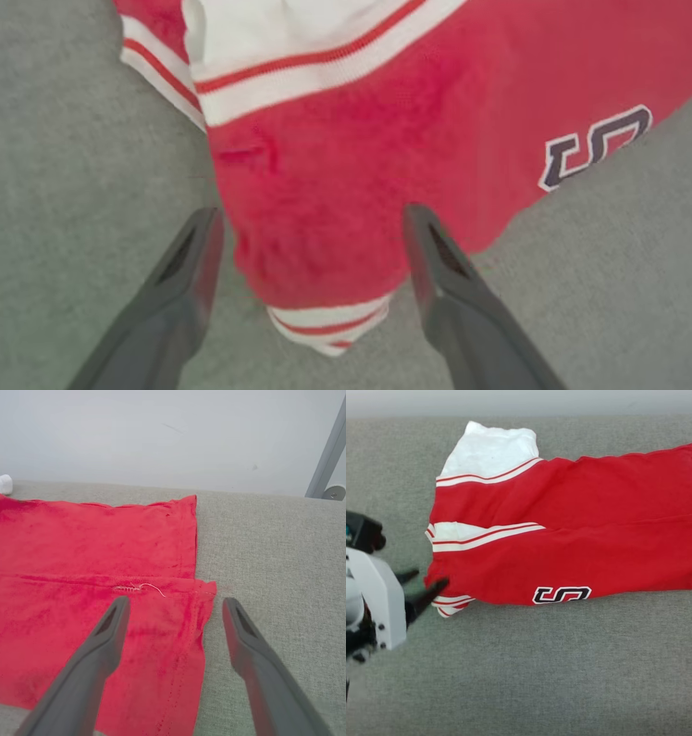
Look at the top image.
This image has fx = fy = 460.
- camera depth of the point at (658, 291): 24.2 cm.
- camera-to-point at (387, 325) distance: 18.6 cm.
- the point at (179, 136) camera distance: 17.2 cm.
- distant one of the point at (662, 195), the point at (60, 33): The point at (662, 195).
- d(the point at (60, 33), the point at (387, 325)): 17.1 cm.
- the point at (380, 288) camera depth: 15.9 cm.
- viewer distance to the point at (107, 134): 16.3 cm.
